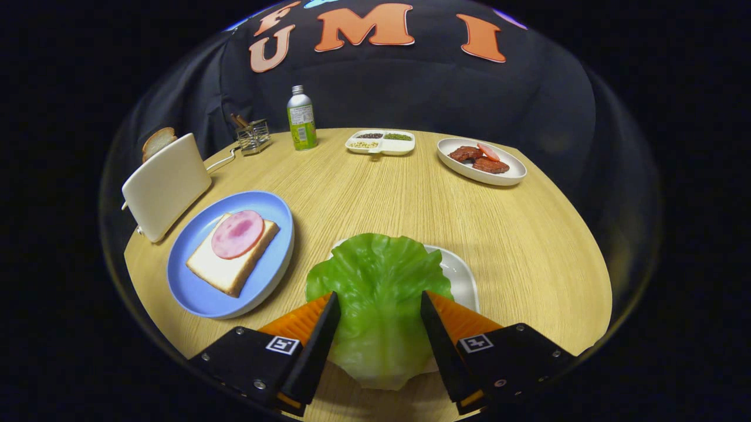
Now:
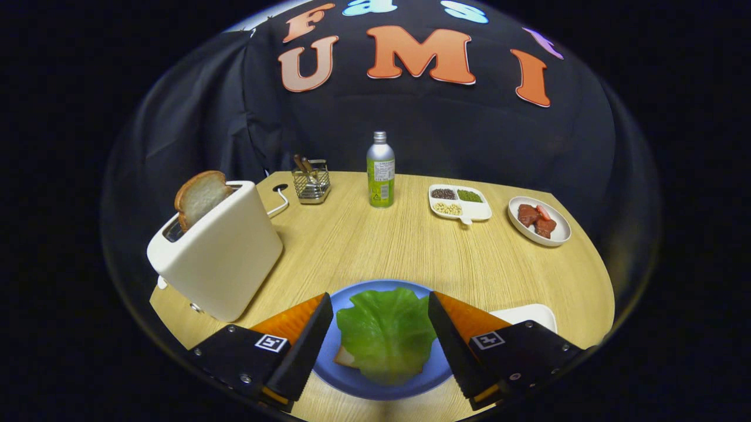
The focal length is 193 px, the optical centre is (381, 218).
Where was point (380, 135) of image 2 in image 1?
[298, 87]
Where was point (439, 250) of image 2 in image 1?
[331, 177]
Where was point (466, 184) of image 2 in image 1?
[405, 131]
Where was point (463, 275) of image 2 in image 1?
[343, 197]
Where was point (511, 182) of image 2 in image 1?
[467, 135]
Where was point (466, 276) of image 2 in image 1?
[345, 198]
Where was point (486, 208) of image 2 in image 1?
[410, 144]
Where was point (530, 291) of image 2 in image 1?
[439, 223]
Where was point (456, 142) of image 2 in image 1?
[399, 96]
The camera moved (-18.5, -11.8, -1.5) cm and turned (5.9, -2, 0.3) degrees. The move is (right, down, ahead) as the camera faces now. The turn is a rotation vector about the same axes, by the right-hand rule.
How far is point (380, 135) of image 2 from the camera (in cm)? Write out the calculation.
Match in image 1: (298, 87)
Lens distortion: too large to triangulate
Depth ≈ 37.3 cm
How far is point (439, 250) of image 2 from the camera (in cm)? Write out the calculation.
Match in image 1: (331, 177)
Lens distortion: too large to triangulate
Depth ≈ 34.7 cm
